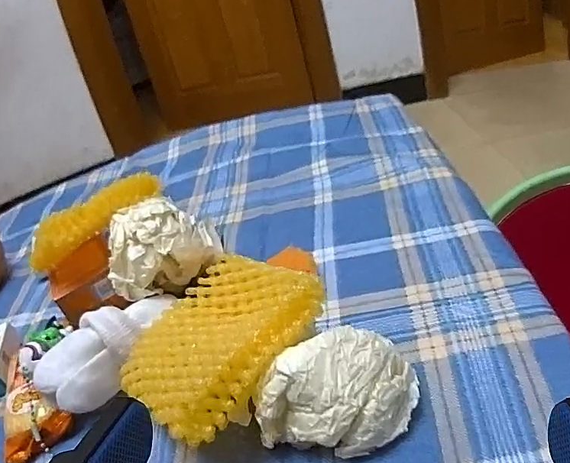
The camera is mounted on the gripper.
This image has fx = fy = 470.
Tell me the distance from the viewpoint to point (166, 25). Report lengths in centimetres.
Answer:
It's roughly 202.1cm from the lens.
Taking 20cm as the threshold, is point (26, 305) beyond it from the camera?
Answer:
Yep.
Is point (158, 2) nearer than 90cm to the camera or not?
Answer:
Nope.
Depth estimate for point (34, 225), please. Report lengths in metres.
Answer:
It's roughly 0.461m from the lens.
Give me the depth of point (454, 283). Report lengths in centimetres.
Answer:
It's about 23.1cm away.
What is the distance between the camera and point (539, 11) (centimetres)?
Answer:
Its depth is about 206.2cm.
